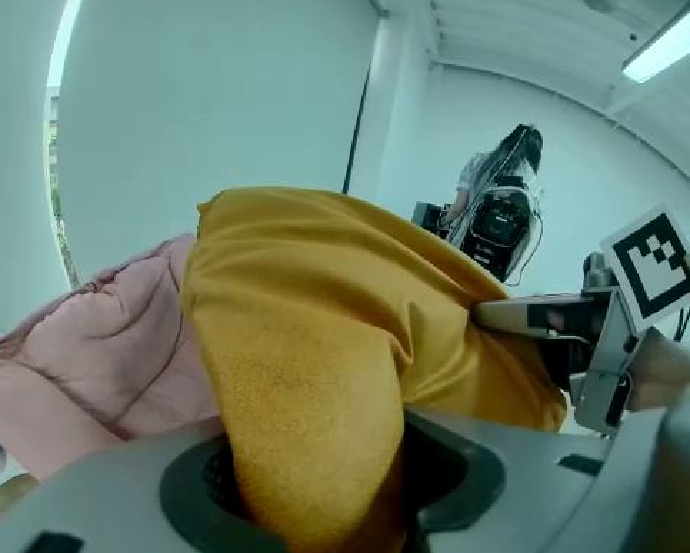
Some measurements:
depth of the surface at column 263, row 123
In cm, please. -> 79.3
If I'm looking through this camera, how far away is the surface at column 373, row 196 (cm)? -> 161.8
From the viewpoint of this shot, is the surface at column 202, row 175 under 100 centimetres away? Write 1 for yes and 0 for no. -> 1
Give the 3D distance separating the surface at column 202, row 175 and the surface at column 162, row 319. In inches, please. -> 21.6
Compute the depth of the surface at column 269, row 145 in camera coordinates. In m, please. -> 0.869
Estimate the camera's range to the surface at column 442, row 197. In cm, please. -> 215.3
